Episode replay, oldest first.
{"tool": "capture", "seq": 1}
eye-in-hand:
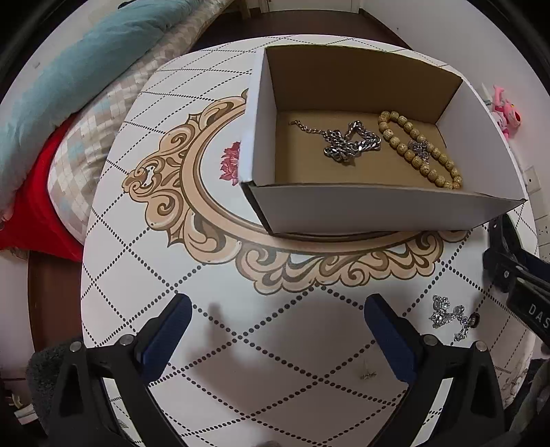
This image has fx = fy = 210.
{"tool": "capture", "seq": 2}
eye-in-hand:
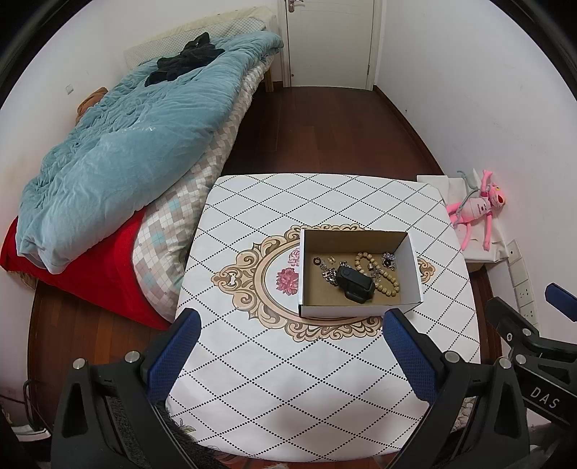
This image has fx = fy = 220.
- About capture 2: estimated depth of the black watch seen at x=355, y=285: 0.307 metres
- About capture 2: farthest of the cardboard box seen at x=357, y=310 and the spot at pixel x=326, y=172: the spot at pixel x=326, y=172
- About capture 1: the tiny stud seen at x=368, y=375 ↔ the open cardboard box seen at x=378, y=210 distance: 0.110 metres
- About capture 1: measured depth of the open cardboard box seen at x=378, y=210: 0.093 metres
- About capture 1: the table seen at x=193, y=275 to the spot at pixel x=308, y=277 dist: 0.081 metres
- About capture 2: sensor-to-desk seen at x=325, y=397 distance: 0.266 metres
